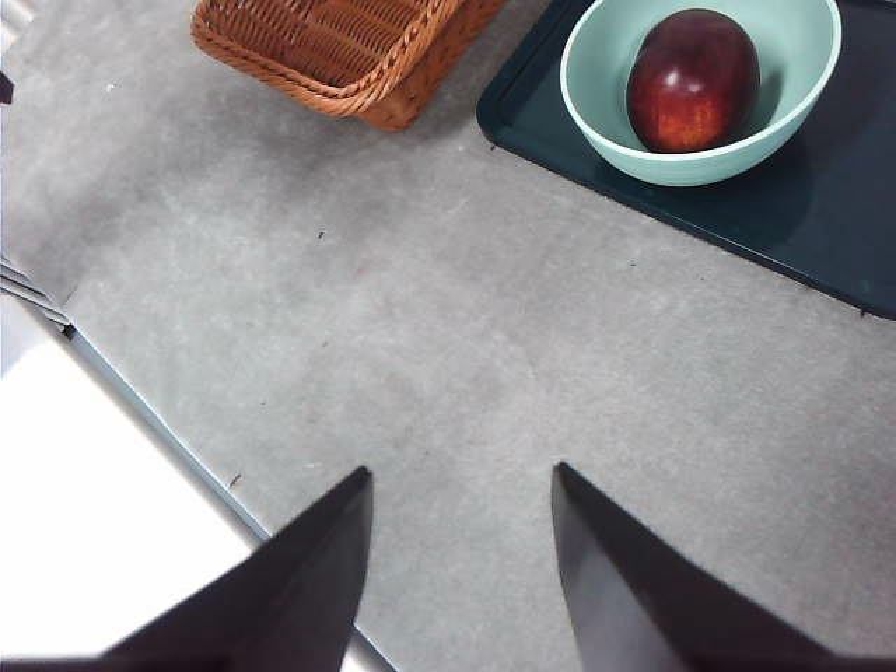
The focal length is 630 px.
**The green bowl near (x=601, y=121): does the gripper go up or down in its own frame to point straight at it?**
up

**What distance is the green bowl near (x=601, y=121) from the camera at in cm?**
32.0 centimeters

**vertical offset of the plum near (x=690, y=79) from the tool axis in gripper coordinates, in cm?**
up by 7.6 centimeters

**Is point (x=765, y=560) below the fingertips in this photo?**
yes

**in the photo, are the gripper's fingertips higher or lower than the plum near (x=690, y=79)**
lower

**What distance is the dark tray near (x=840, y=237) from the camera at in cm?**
29.0 centimeters

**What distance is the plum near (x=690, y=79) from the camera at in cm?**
28.4 centimeters

